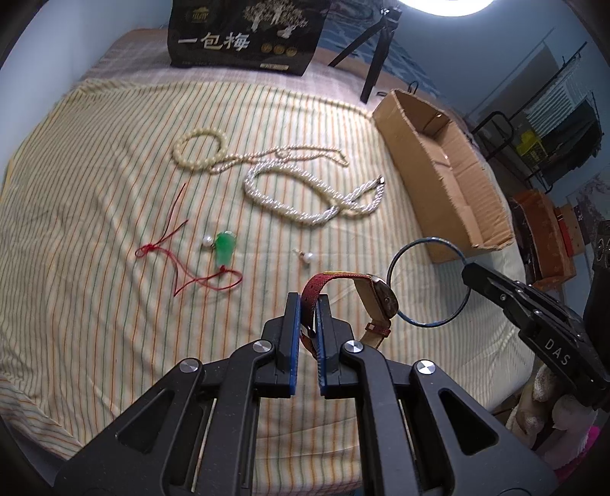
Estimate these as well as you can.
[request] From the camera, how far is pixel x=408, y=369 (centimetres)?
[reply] 6.7 cm
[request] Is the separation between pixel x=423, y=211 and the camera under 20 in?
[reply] yep
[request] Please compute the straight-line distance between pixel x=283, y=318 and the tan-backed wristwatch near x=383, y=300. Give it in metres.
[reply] 0.059 m
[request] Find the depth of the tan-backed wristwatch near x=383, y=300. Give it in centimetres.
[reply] 12.3 cm
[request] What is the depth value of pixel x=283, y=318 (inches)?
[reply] 3.8 in
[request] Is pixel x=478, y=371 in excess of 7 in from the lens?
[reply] yep
